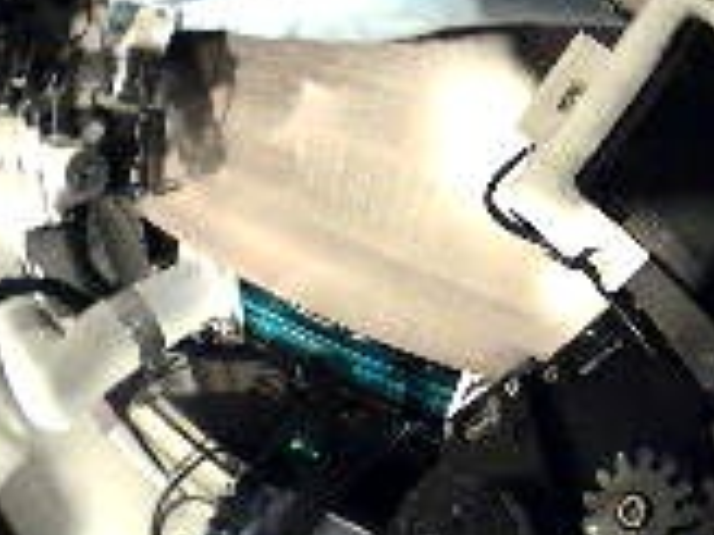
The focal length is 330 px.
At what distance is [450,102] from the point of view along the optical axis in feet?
0.501

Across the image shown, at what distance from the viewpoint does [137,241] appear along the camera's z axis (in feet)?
3.952

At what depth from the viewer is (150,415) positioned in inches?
147.55

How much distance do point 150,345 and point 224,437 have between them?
5.91 inches

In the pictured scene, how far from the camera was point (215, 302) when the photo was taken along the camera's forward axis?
474mm

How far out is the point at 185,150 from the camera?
0.277 meters

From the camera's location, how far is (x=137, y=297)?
39.6 centimetres

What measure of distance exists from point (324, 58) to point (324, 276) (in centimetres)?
15.7

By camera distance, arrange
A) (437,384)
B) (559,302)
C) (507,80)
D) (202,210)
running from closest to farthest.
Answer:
(507,80) → (559,302) → (202,210) → (437,384)

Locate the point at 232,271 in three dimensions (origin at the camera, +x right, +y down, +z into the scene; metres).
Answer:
(-0.122, 0.007, 0.320)

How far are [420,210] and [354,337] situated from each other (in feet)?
0.849

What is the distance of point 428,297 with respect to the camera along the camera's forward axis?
0.220 meters

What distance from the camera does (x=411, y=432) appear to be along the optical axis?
430 millimetres

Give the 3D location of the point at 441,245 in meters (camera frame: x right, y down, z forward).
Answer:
(0.052, -0.012, 0.196)

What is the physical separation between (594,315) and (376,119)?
17.7cm

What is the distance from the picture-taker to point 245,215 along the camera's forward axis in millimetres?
273

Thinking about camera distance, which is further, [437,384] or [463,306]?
[437,384]

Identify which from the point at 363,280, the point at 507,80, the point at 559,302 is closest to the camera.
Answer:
the point at 507,80

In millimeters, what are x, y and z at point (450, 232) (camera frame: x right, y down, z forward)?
(55, -20, 190)

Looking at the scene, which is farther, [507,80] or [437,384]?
[437,384]

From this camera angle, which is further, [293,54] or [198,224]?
[198,224]

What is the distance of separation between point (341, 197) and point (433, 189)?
0.211 feet

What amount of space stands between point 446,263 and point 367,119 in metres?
0.101
